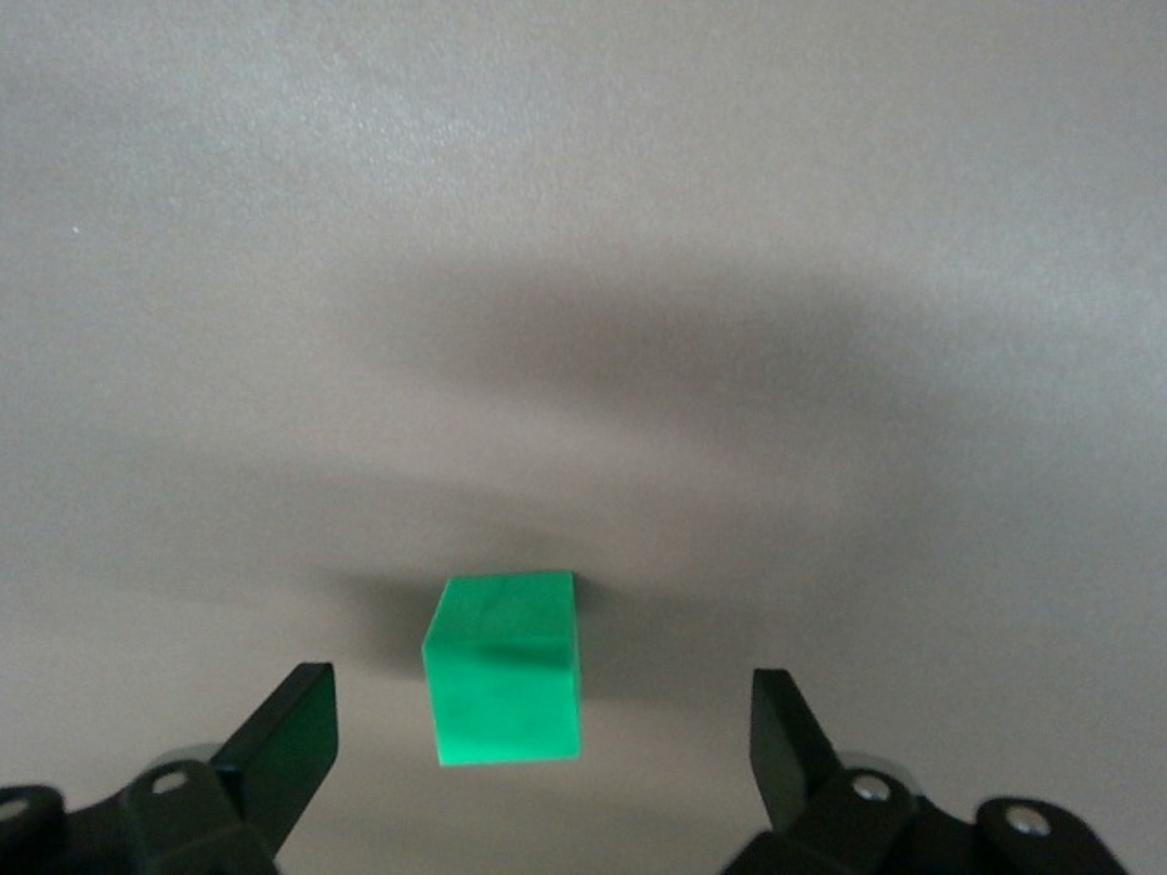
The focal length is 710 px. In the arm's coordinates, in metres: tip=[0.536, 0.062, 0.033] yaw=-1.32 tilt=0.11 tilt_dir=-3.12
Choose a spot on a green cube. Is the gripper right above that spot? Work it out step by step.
Green cube: pixel (507, 668)
Spot straight below the gripper: (544, 712)
Gap right in the image ≈ -0.008 m
Gap up in the image ≈ 0.014 m
Image right, in the arm's axes = (cos(yaw), sin(yaw)) = (cos(-1.32), sin(-1.32)) = (0.248, -0.969)
Image up, in the arm's axes = (-sin(yaw), cos(yaw)) = (0.969, 0.248)
Move = gap right · image right + gap up · image up = -0.008 · (0.248, -0.969) + 0.014 · (0.969, 0.248) = (0.012, 0.011) m
New position = tip + move = (0.536, 0.062) + (0.012, 0.011) = (0.548, 0.073) m
Length of the move = √(0.012² + 0.011²) = 0.016 m
Lined up (within 0.02 m)? 0.016 < 0.02, so yes
